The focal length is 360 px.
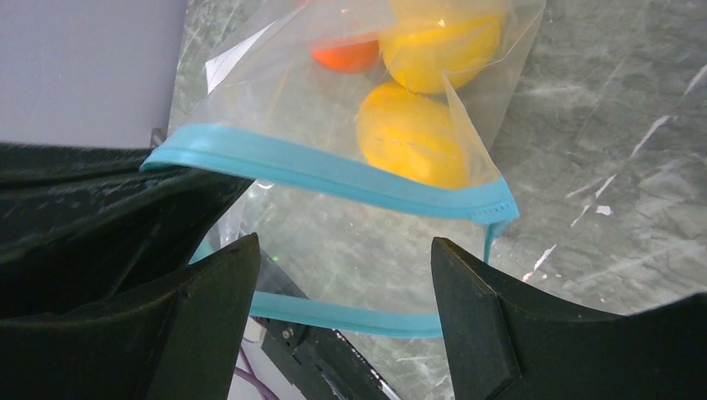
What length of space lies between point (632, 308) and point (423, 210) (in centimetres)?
20.7

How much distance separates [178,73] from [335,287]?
372 millimetres

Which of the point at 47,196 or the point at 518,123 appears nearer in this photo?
the point at 47,196

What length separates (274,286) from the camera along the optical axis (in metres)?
0.441

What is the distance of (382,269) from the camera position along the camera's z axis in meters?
0.343

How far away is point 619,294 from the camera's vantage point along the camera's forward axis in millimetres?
231

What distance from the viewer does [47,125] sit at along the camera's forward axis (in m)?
0.452

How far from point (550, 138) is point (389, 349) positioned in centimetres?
24.1

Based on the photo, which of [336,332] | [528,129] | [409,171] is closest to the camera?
[409,171]

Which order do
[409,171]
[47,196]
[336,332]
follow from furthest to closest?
[336,332], [409,171], [47,196]

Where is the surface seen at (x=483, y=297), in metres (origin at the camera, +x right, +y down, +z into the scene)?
(0.030, 0.024, 0.086)

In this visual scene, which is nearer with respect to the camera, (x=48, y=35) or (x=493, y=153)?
(x=493, y=153)

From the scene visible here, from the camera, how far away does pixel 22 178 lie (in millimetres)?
86

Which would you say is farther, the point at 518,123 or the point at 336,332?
the point at 336,332

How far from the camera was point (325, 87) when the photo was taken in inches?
13.66

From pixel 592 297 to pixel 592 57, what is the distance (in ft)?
0.507

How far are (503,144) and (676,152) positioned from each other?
95 millimetres

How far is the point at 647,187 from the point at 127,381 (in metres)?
0.264

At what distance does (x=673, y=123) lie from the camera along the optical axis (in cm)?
20.2

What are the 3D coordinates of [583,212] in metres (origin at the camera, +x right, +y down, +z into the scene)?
(0.147, 0.009, 0.236)

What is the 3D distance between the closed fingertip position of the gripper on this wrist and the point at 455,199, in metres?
0.055

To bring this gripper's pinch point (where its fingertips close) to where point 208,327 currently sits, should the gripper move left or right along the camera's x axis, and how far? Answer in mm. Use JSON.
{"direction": "left", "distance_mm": 36}

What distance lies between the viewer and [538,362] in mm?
61

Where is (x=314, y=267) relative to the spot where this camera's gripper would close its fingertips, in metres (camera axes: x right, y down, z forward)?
(-0.044, 0.058, 0.251)

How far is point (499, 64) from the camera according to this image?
0.251 meters

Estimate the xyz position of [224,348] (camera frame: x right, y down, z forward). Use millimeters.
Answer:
(-42, 46, 111)

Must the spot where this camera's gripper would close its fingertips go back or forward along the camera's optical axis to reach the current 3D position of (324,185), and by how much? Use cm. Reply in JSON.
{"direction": "back", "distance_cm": 4.9}
